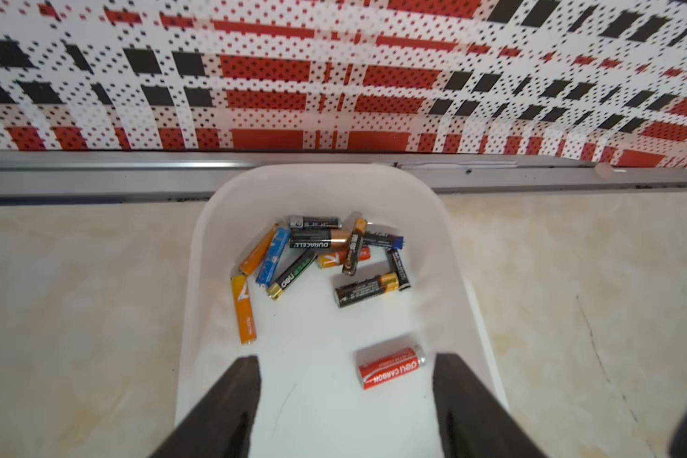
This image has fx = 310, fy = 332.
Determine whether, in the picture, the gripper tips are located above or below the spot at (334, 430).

In the picture, the gripper tips are above the spot at (334, 430).

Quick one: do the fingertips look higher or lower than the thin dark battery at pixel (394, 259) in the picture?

The fingertips are lower in the picture.

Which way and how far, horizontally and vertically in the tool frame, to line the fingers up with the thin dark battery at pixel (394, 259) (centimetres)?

Move the gripper 4.3 cm right and 7.3 cm down.

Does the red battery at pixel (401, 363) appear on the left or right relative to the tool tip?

I'd say right.

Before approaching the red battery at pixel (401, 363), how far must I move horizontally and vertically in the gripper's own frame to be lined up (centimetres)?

Aligning the claw with the red battery at pixel (401, 363) in gripper coordinates takes 4.1 cm right and 10.9 cm down.

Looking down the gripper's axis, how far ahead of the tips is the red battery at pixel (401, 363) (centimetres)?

Around 8.2 cm to go.

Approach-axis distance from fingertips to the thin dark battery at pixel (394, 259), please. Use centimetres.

Something like 14.5 cm.

